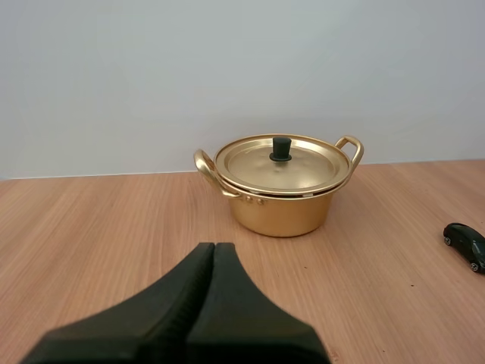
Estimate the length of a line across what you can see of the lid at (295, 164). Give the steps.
Physical size ≈ 16.6 cm
Edges: (216, 164), (350, 164)
Size in the image = 350 - 216 = 134 px
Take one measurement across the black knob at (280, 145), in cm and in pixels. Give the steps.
Physical size ≈ 3.0 cm
Edges: (280, 137), (280, 161)
Size in the image = 161 - 137 = 24 px
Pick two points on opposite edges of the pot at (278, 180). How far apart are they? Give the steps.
Physical size ≈ 13.2 cm
Edges: (278, 134), (278, 236)
Size in the image = 236 - 134 = 102 px
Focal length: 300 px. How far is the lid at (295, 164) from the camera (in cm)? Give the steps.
Depth = focal length × physical size / size in the image = 300 × 16.6 / 134 = 37.2 cm
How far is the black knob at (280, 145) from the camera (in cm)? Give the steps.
Depth = focal length × physical size / size in the image = 300 × 3.0 / 24 = 37.5 cm
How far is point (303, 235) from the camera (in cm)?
35.5
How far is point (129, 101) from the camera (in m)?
0.44
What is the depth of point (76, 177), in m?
0.48
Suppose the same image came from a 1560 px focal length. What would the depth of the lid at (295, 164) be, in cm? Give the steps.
Depth = focal length × physical size / size in the image = 1560 × 16.6 / 134 = 193.3 cm
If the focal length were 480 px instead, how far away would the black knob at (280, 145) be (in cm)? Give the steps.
Depth = focal length × physical size / size in the image = 480 × 3.0 / 24 = 60.0 cm
